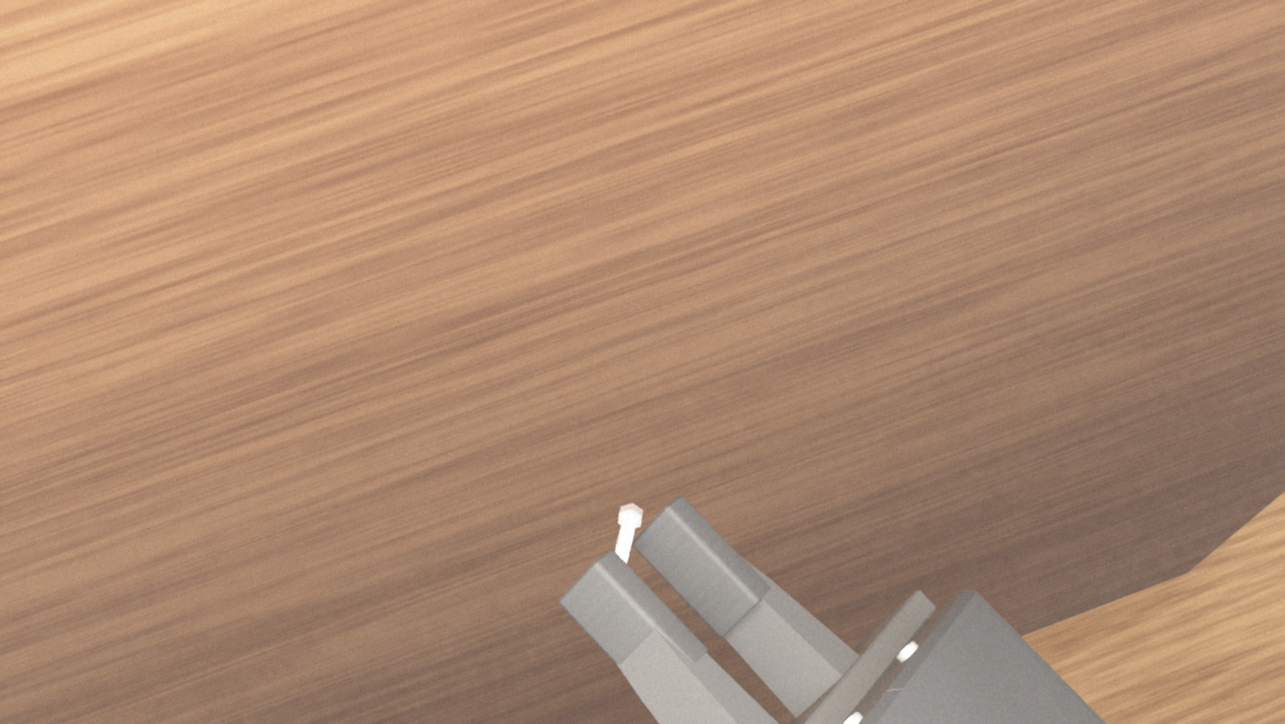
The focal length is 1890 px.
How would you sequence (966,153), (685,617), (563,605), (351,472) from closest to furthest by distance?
(563,605)
(966,153)
(351,472)
(685,617)

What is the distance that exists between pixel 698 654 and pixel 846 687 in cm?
3.5

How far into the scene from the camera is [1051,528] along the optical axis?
108.9 cm

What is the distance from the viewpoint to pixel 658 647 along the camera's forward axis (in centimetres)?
36.3

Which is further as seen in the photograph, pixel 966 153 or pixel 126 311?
pixel 966 153

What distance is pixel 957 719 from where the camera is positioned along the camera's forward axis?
1.193 feet

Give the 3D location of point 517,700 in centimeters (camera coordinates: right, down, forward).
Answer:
(-6.4, 17.3, 96.8)

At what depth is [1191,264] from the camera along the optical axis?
0.68 m

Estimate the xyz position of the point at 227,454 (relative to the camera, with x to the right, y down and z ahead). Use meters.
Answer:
(-0.110, 0.025, 0.503)

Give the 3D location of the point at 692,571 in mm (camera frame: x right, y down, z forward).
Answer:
(10, 44, 395)

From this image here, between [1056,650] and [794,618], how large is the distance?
45.46 inches

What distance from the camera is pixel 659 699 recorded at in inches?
14.36

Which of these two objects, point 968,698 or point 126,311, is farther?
point 126,311

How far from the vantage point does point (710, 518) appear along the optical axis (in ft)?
2.51

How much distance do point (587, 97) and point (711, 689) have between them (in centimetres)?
12.4

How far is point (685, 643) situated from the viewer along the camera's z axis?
365 millimetres

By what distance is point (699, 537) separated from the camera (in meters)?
0.39

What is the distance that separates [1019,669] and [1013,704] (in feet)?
0.04

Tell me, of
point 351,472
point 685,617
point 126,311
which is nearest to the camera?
point 126,311

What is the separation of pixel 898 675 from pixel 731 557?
0.05 meters

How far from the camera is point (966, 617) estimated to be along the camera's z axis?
39.3cm

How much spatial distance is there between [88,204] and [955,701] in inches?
7.54

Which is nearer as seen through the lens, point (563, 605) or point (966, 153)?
point (563, 605)
